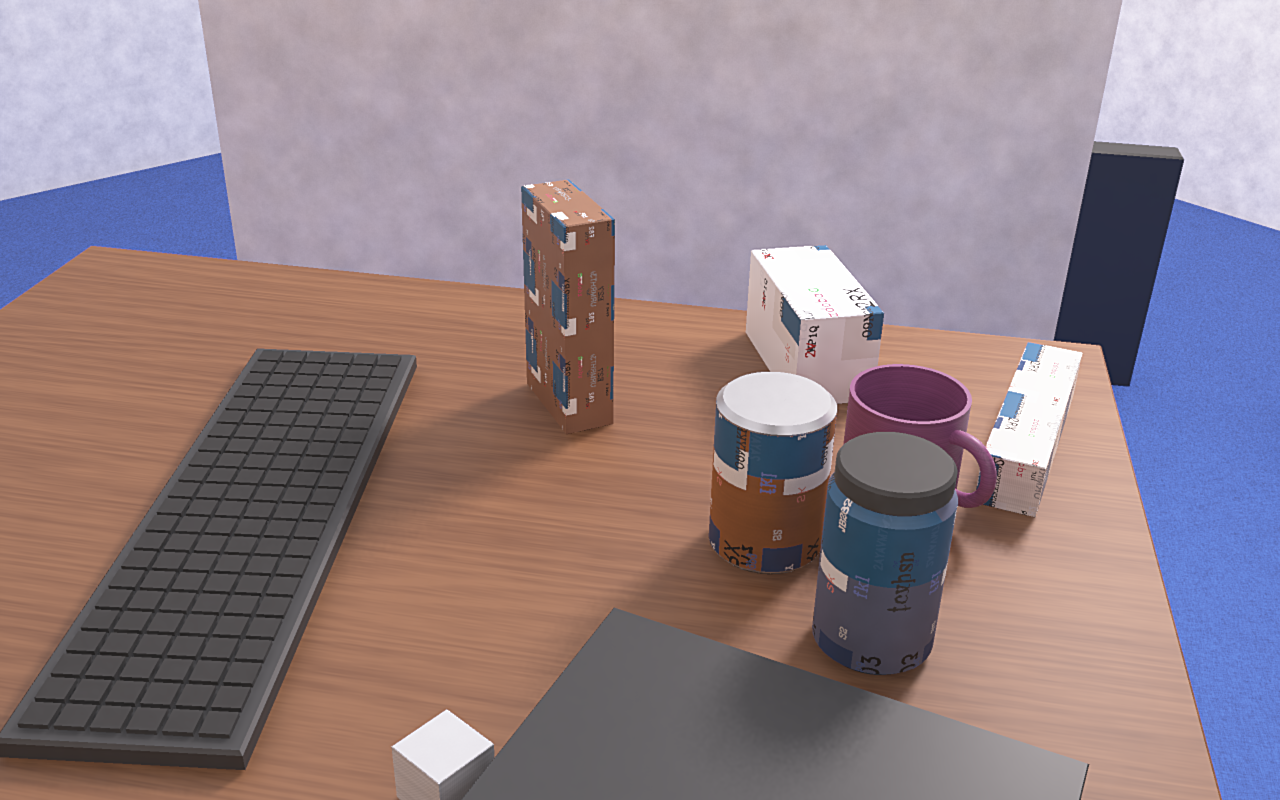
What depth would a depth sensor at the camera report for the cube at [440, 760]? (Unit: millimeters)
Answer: 619 millimetres
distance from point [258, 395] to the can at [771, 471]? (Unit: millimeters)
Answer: 419 millimetres
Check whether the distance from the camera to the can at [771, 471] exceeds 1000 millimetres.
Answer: Nope
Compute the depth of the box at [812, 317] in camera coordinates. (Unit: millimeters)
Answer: 952 millimetres
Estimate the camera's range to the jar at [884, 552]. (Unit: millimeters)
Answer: 679 millimetres
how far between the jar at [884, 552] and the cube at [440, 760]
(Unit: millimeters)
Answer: 253 millimetres
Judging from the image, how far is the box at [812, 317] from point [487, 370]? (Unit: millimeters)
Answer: 267 millimetres
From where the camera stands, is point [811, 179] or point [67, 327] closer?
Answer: Point [67, 327]
